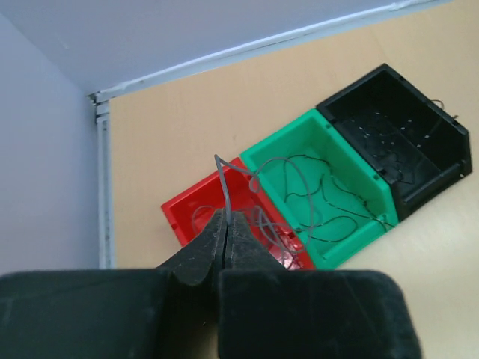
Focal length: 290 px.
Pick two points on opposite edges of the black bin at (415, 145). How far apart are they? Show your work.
Physical size ≈ 18.2 cm
Edge pixels: (360, 78), (444, 189)
Size in pixels = sqrt((444 - 360)^2 + (189 - 78)^2) = 139 px
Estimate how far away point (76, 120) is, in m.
0.51
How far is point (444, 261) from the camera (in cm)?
37.0
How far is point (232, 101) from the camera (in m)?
0.51
